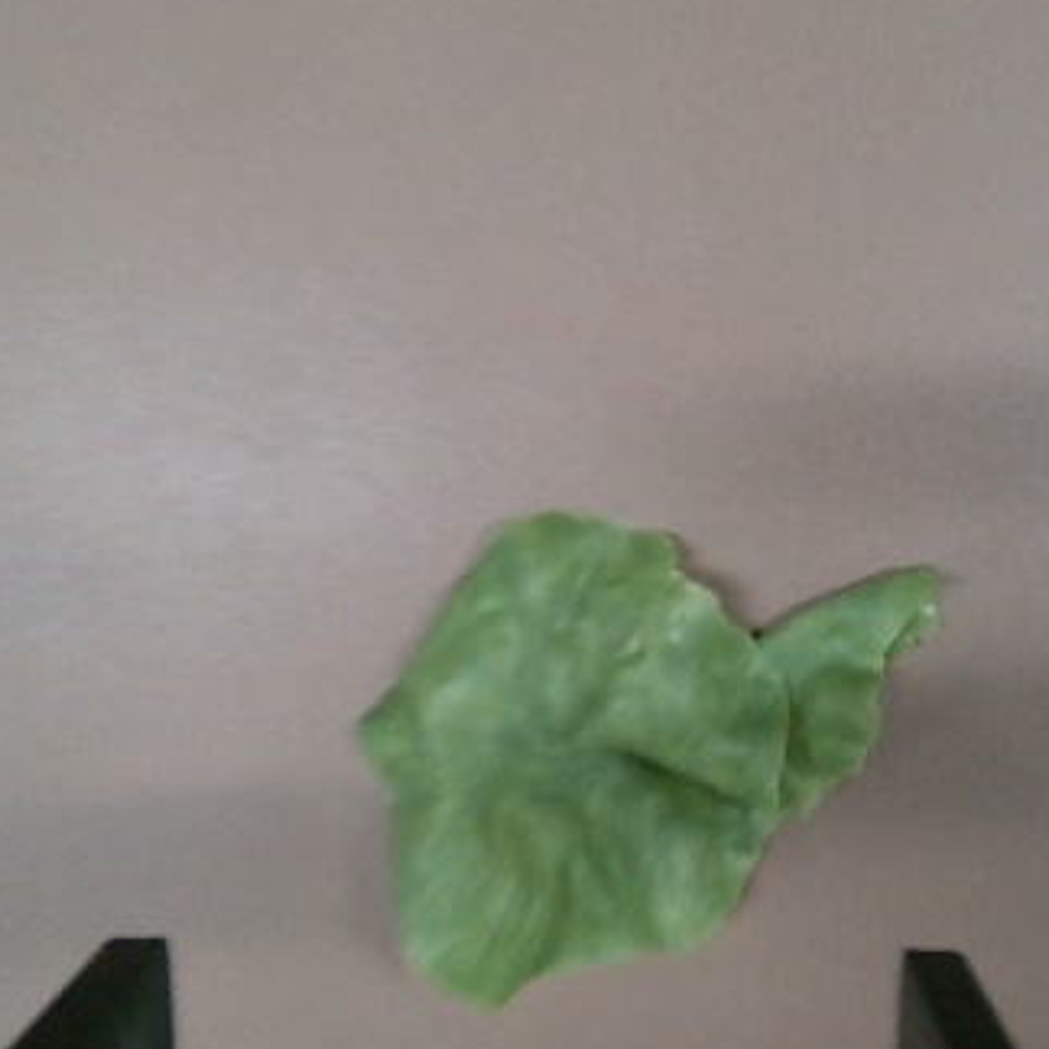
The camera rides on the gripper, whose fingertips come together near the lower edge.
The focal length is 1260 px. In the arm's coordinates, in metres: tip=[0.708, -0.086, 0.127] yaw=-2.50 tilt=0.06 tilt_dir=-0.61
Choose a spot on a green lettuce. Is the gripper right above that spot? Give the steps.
Green lettuce: at (589, 748)
Spot straight below the gripper: (583, 795)
Offset right in the picture ≈ 0.002 m
Offset up in the picture ≈ 0.011 m
Picture right, in the arm's axes = (cos(yaw), sin(yaw)) = (cos(-2.50), sin(-2.50)) = (-0.801, -0.598)
Picture up, in the arm's axes = (-sin(yaw), cos(yaw)) = (0.598, -0.801)
Move = offset right * picture right + offset up * picture up = 0.002 * (-0.801, -0.598) + 0.011 * (0.598, -0.801) = (0.005, -0.010) m
Target = tip + move = (0.708, -0.086) + (0.005, -0.010) = (0.713, -0.096) m
Length of the move = sqrt(0.005^2 + (-0.010)^2) = 0.011 m
Lined up (within 0.02 m)? 0.011 < 0.02, so yes
